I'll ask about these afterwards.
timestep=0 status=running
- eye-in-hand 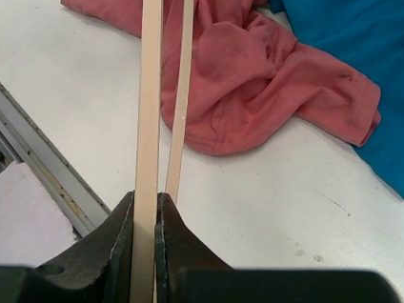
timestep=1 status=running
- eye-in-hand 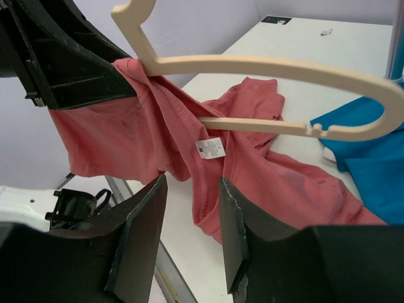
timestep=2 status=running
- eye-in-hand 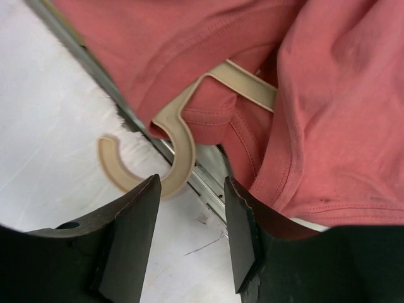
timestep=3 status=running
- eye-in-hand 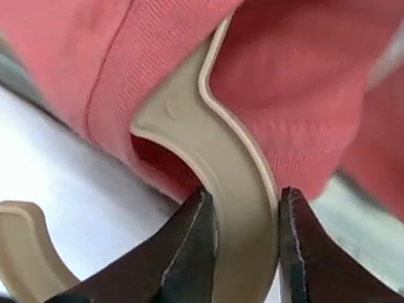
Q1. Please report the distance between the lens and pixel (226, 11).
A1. 0.120m

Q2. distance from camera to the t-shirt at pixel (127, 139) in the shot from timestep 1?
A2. 0.319m

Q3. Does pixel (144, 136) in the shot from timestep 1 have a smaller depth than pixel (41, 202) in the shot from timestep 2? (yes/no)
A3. no

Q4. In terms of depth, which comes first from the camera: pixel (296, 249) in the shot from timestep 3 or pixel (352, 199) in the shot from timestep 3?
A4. pixel (296, 249) in the shot from timestep 3

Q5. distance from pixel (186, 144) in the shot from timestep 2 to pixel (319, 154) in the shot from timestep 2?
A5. 0.093m

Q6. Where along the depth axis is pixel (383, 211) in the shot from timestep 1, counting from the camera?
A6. 0.337m

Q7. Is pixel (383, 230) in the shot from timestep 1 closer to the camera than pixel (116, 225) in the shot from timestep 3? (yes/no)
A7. yes

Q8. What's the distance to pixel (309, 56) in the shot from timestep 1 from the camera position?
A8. 0.620m

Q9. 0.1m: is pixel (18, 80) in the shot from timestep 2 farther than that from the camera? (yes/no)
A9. yes

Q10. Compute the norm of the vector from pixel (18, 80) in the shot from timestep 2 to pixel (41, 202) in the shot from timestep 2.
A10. 0.107m

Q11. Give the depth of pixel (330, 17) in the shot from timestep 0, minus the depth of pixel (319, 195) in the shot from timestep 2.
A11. 0.263m

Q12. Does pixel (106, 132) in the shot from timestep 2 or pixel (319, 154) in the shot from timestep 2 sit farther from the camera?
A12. pixel (106, 132) in the shot from timestep 2

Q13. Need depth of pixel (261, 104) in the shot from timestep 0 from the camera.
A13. 0.389m

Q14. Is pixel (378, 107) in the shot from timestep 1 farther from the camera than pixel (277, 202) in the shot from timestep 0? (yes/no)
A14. yes

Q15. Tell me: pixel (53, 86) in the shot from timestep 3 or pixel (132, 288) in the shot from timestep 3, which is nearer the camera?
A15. pixel (132, 288) in the shot from timestep 3

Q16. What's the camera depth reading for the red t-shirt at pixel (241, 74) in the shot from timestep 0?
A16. 0.379m

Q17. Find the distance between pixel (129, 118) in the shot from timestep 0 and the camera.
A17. 0.463m

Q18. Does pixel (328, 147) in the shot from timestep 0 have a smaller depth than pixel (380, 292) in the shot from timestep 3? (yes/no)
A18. no

